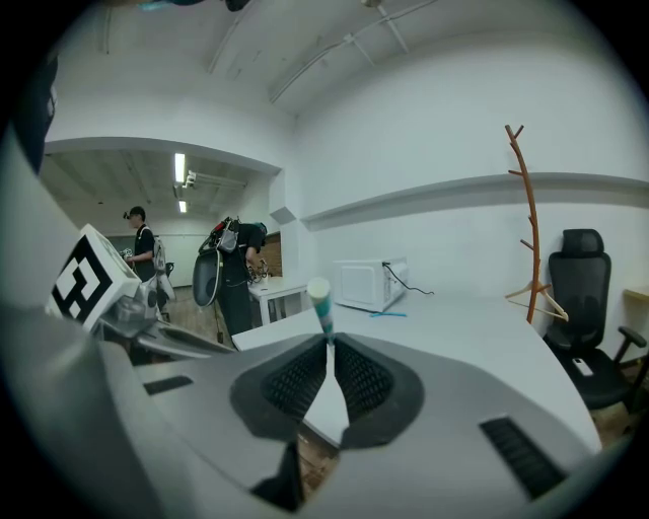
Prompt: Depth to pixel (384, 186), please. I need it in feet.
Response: 3.4 feet

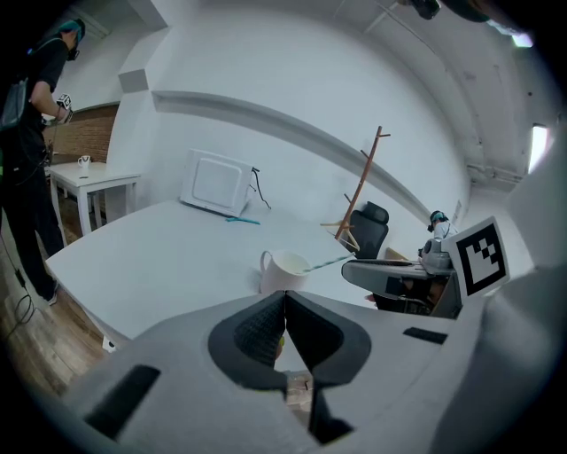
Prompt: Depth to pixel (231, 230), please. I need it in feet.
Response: 1.6 feet

